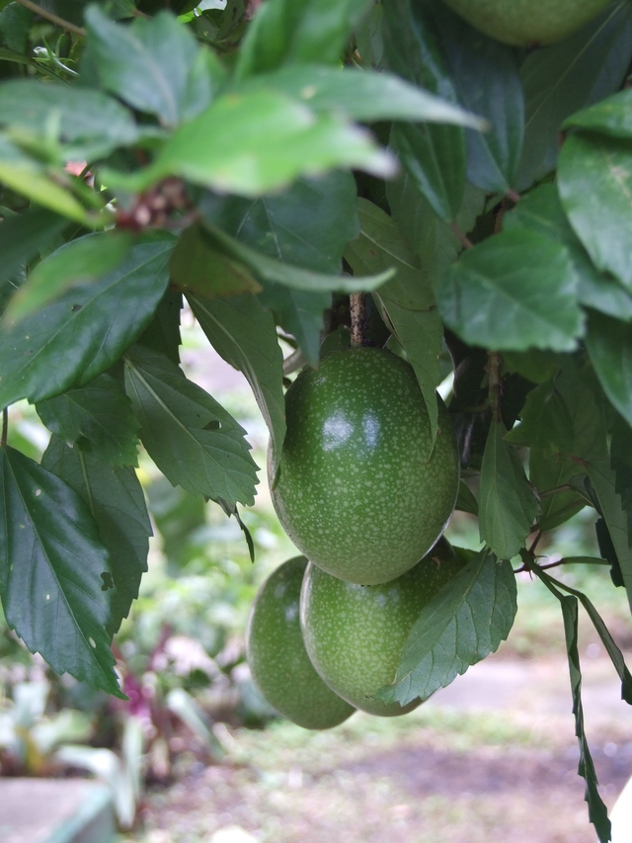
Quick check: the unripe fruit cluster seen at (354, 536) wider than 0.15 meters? No.
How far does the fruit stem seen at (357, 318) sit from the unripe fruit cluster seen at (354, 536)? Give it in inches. approx 3.3 inches
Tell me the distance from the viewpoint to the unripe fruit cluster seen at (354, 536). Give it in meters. About 0.478 meters from the camera.
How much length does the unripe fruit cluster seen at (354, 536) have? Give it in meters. 0.133 meters end to end.
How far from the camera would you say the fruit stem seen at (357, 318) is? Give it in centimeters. Estimated at 51.0 centimeters.
